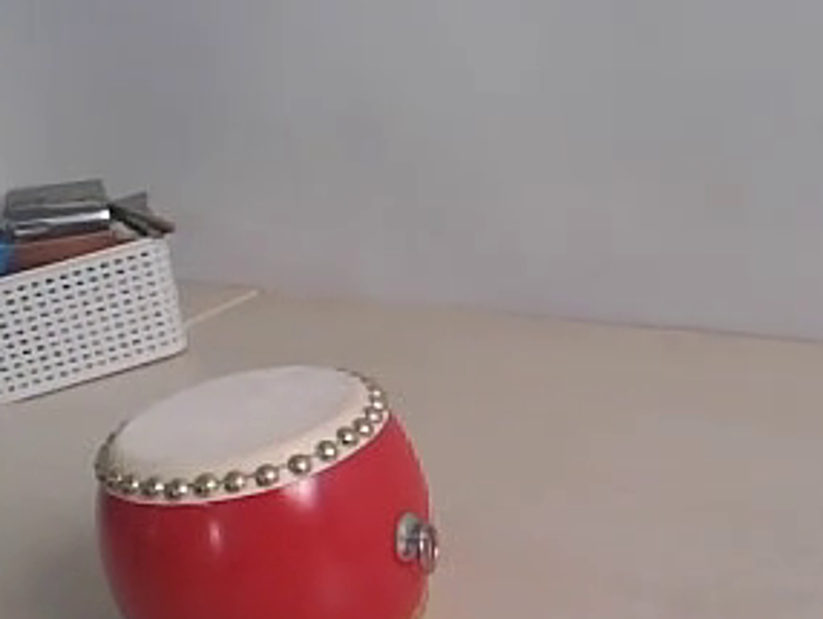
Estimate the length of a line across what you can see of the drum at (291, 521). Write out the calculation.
Physical size ~ 13.7 cm
Opposite edges: (113, 592), (421, 470)
Apparent size = sqrt((421 - 113)**2 + (592 - 470)**2) = 331 px
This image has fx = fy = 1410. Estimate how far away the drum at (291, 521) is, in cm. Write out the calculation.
Depth = focal length * physical size / apparent size = 1410 * 13.7 / 331 = 58.4 cm
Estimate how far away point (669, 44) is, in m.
0.807
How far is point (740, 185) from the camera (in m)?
0.813
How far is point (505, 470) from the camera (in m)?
0.745
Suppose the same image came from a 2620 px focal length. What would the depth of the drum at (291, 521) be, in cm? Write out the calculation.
Depth = focal length * physical size / apparent size = 2620 * 13.7 / 331 = 108.4 cm
